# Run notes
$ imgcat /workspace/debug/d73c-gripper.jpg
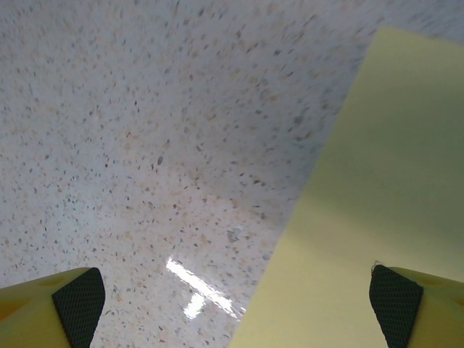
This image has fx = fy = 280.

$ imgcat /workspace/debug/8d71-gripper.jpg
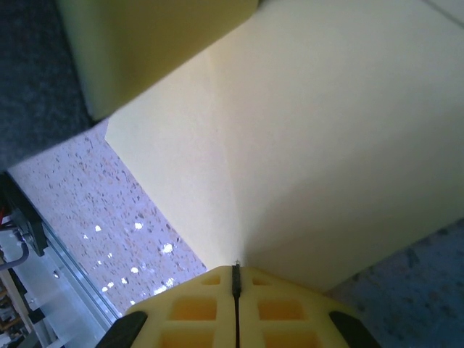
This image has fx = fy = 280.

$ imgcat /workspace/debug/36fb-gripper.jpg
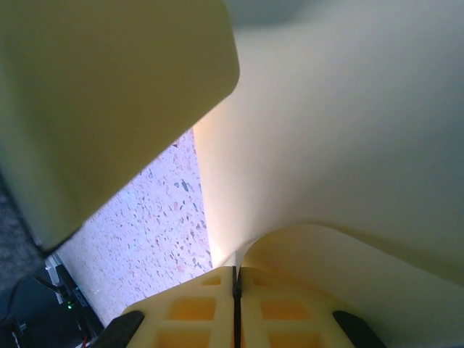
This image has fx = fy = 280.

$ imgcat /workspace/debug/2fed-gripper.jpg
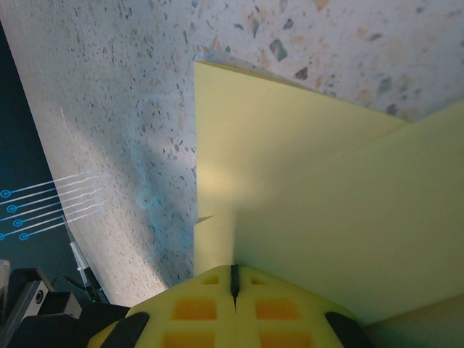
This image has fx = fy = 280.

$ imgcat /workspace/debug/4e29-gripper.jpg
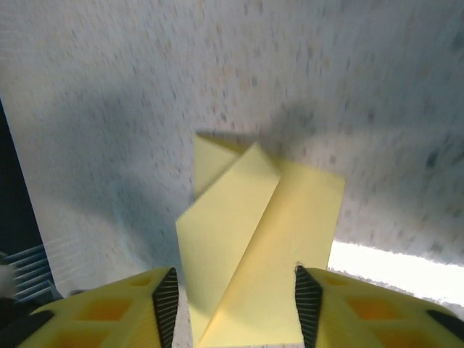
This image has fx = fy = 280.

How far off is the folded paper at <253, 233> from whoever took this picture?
about 15.1 cm
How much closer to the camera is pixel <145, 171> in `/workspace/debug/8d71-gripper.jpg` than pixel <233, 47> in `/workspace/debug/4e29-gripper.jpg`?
2.5 cm
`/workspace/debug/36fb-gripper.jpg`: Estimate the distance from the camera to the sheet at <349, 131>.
about 5.9 cm
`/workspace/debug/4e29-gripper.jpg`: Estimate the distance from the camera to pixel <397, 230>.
about 10.8 cm
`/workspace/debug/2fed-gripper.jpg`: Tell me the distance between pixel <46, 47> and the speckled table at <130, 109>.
about 17.8 cm
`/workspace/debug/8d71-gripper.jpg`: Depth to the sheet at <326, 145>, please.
about 6.1 cm
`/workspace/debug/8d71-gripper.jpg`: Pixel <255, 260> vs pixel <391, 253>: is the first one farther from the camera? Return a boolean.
true
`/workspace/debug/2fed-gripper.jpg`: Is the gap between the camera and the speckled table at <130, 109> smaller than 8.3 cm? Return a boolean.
false
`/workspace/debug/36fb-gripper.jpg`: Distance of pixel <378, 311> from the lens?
about 6.5 cm
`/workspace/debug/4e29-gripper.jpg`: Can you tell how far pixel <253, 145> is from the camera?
about 14.4 cm
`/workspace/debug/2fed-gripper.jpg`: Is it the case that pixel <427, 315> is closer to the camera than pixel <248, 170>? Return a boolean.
true
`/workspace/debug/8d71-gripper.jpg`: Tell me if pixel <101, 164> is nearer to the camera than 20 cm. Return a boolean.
true
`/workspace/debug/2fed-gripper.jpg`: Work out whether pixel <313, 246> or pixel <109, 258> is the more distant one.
pixel <109, 258>
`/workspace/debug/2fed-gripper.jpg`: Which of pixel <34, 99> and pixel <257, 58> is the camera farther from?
pixel <34, 99>
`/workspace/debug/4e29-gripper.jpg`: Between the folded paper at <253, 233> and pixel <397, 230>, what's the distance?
about 6.8 cm
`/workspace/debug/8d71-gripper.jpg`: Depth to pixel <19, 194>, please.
about 29.7 cm
